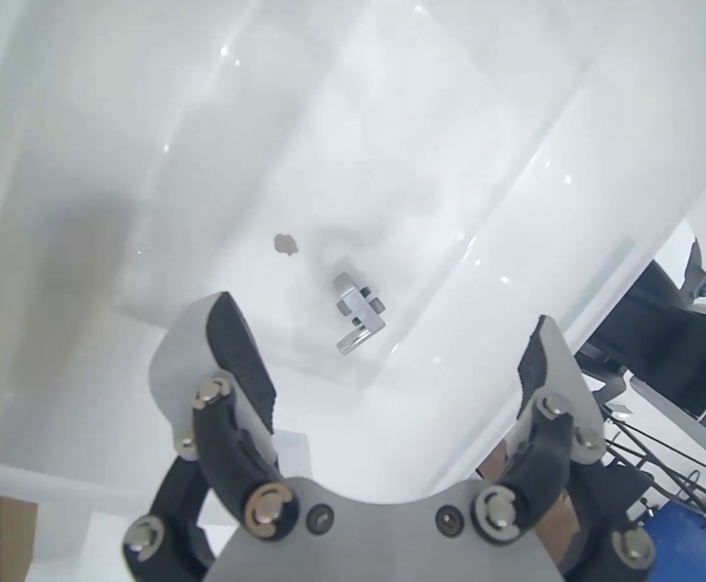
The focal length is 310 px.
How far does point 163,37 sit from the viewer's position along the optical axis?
0.425 feet

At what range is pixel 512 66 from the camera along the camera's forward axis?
173mm

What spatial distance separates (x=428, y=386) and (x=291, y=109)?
0.22 metres

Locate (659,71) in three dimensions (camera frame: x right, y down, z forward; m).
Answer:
(0.221, -0.161, 0.197)

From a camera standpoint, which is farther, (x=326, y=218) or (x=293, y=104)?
(x=326, y=218)

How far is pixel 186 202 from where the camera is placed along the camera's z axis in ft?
0.51

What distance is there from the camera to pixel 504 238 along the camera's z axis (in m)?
0.22

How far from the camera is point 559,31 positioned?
0.562 feet

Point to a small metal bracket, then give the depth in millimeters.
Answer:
[357, 314], 185 millimeters

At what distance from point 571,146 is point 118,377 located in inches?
12.65

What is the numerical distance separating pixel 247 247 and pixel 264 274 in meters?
0.02

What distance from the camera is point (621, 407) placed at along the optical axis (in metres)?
1.10

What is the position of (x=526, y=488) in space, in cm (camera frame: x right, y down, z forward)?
(3.7, 4.3, 6.1)

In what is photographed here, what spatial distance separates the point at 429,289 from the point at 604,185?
16.0cm

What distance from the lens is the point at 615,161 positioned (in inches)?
8.55

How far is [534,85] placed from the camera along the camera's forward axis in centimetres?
18.1

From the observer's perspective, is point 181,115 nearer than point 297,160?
Yes

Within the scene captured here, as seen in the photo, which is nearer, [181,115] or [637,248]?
[181,115]
